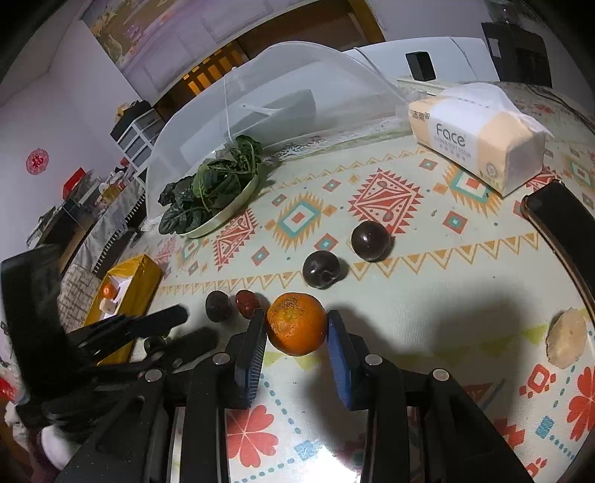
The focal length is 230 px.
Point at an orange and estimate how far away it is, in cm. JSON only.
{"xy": [296, 317], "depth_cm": 10.6}
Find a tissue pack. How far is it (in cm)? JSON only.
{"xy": [472, 143], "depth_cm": 13.0}
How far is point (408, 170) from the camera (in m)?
0.208
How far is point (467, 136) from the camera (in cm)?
13.2
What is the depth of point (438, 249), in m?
0.143
